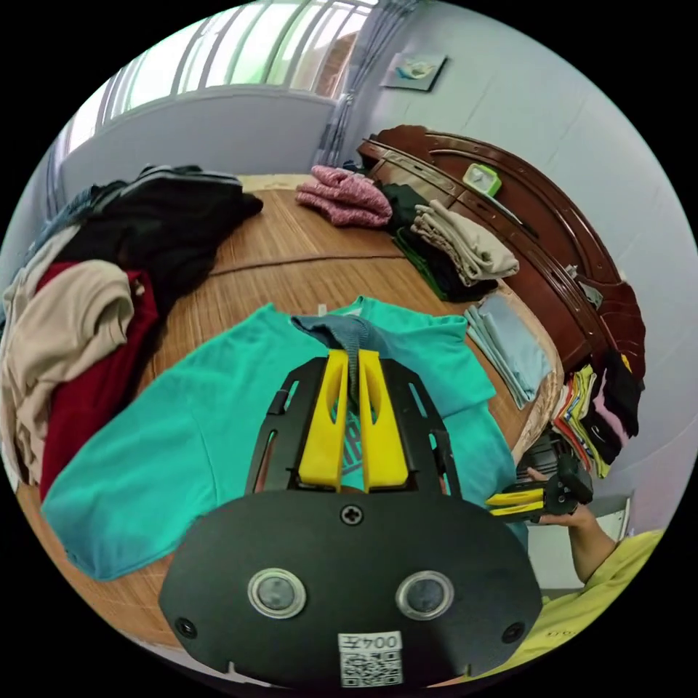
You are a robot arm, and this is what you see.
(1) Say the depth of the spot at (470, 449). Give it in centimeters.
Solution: 35.7 cm, roughly.
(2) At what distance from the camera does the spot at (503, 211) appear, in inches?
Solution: It's 26.1 in away.
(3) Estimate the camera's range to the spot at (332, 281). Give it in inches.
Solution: I'd estimate 19.9 in.
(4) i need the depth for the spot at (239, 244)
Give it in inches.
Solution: It's roughly 18.9 in from the lens.
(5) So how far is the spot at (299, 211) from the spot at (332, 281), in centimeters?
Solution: Approximately 43.7 cm.
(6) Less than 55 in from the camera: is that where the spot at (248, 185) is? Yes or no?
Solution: yes
